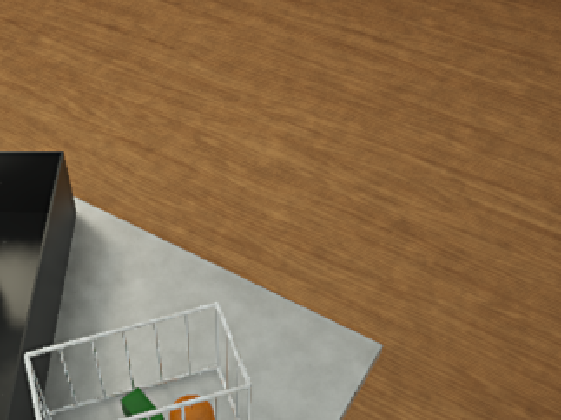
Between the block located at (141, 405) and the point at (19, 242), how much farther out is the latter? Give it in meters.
My estimate is 0.25 m.

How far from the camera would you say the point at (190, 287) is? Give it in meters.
About 1.43 m from the camera.

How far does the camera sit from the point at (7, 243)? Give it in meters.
About 1.47 m.

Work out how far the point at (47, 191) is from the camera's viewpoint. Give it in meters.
I'd estimate 1.48 m.

